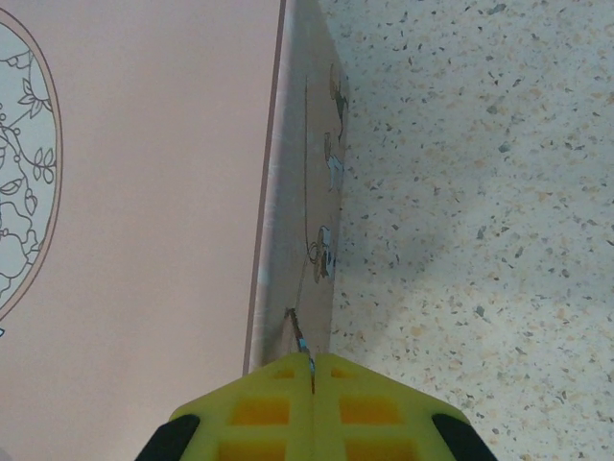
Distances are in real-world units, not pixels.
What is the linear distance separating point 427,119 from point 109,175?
0.128 metres

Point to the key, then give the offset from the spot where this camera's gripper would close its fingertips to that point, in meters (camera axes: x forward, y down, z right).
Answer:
[298, 334], offset (0.021, -0.004, -0.004)

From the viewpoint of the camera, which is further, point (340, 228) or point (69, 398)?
point (340, 228)

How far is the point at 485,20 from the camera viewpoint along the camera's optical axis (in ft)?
0.527

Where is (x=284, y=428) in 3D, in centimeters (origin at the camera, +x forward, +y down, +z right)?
(6.0, 3.1, -0.4)

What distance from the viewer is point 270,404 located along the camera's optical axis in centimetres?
7.2

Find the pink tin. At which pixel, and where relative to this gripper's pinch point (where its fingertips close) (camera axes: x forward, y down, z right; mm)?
(145, 192), offset (8, -46, -46)

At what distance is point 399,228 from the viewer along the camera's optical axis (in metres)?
0.165

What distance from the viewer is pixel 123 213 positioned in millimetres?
103

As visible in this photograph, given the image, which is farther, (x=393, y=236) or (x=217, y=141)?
(x=393, y=236)

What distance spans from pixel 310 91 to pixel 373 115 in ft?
0.206

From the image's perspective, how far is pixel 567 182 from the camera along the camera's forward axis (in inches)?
5.82

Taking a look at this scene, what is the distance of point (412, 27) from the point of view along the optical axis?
17.0 centimetres

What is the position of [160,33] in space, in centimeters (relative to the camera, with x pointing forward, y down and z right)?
(10.3, -5.6, -4.1)

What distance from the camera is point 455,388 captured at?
0.504 ft

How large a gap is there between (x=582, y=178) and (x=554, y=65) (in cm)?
4.8

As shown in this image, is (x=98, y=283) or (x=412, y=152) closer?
(x=98, y=283)

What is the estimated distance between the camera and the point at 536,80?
154 millimetres

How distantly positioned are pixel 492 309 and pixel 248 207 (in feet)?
0.371
